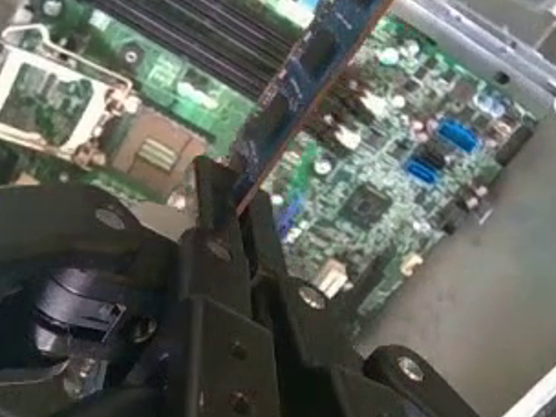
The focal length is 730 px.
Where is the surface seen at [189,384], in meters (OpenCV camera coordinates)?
(-0.010, 0.020, 0.080)

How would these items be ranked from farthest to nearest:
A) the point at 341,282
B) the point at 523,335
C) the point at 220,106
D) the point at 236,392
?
the point at 341,282
the point at 220,106
the point at 523,335
the point at 236,392

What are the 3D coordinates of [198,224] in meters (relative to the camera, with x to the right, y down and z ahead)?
(-0.015, 0.003, 0.132)

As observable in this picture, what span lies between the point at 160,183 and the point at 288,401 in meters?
0.287

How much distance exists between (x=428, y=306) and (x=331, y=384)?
12.11 inches

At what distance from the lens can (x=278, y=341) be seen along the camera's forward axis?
112 millimetres

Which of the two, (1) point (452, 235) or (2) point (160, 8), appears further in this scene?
(1) point (452, 235)

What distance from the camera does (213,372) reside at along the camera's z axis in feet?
0.273

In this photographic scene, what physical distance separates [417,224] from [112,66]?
0.183 metres

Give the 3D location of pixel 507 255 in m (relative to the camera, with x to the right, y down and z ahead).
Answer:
(0.108, 0.023, 0.358)

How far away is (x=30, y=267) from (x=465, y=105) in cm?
31.4

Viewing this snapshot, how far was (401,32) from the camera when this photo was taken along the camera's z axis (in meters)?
0.356

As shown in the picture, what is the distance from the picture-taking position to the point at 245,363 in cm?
8.9

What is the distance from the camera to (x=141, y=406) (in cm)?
8.2

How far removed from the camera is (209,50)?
0.346 m

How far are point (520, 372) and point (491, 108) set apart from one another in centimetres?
13.2

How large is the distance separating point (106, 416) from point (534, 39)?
0.197 m

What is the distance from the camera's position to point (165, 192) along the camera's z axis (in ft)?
1.254

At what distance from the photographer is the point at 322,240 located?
0.403m

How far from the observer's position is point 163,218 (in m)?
0.130

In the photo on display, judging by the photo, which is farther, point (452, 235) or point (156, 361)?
point (452, 235)

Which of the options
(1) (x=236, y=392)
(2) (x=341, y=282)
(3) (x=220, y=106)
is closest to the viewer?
(1) (x=236, y=392)

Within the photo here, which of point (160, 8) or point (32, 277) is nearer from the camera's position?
point (32, 277)
